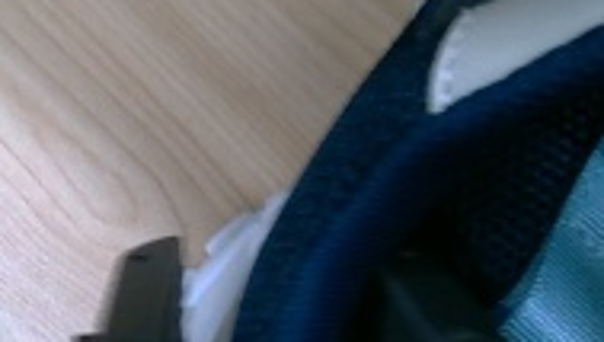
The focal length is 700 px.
deeper of pixel <250, 212> and pixel <449, 84>: pixel <250, 212>
pixel <279, 113> depth from viewpoint: 15.9 centimetres
estimated depth of pixel <46, 238>: 15.1 centimetres
pixel <244, 46> depth estimate: 15.9 centimetres
pixel <333, 100> z-depth: 16.1 centimetres
est. distance pixel <311, 324> to pixel <279, 113>: 8.5 centimetres
